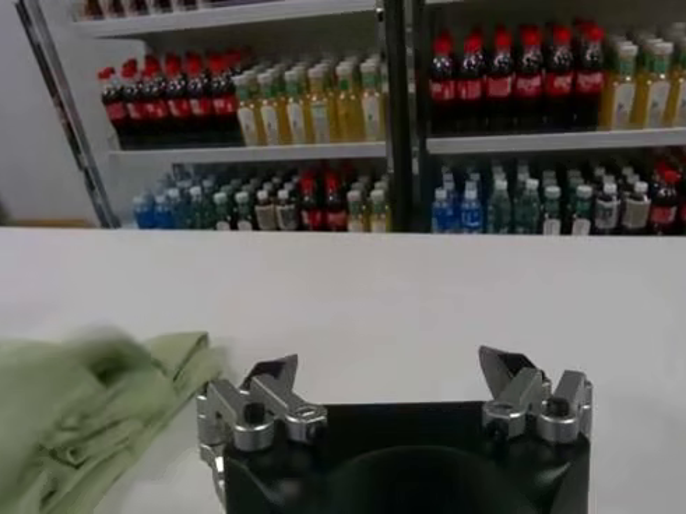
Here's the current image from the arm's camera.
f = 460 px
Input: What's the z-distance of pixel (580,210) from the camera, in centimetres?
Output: 117.6 cm
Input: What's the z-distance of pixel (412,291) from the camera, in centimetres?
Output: 46.5 cm
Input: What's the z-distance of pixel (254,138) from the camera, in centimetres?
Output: 135.4 cm
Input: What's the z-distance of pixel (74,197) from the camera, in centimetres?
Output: 244.6 cm
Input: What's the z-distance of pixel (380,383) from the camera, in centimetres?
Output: 36.0 cm
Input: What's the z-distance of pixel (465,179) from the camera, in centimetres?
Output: 137.0 cm
